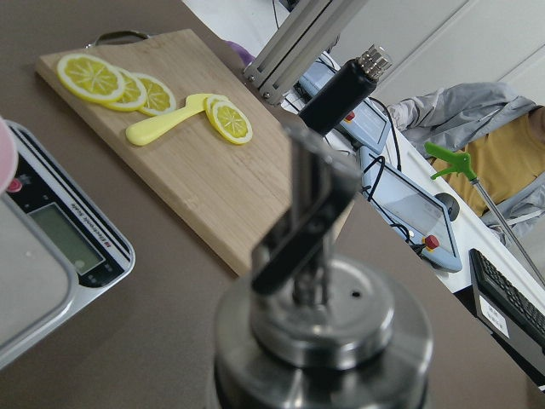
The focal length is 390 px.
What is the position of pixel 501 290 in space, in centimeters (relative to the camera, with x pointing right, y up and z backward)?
(54.4, -21.0, -94.0)

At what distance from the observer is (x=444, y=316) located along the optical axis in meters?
0.566

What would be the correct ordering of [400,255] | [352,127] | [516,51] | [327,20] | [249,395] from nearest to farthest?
[249,395] → [327,20] → [400,255] → [352,127] → [516,51]

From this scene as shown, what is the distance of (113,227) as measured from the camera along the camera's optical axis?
293 millimetres

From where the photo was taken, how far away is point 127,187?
34.6cm

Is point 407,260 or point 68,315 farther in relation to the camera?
point 407,260

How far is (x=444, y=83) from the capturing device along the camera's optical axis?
85.90 inches

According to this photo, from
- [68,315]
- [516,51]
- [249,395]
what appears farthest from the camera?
[516,51]

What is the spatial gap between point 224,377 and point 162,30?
0.484 metres

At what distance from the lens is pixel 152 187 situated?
359 millimetres

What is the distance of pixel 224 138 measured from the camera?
1.454 feet

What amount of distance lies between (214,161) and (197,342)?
0.184 m

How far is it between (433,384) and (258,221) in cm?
28.9

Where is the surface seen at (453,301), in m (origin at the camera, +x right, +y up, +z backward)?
(0.276, -0.151, -0.605)

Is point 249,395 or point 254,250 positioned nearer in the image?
point 249,395

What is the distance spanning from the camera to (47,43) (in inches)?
14.98

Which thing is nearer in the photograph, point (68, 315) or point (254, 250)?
point (254, 250)

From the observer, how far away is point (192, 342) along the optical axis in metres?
0.305

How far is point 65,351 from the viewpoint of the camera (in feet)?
0.815

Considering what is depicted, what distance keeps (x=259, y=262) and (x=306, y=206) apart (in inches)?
1.24

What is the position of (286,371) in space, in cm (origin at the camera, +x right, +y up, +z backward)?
(0.5, -6.1, -14.3)

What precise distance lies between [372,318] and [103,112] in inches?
11.99

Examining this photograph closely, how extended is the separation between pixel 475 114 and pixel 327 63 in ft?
2.101
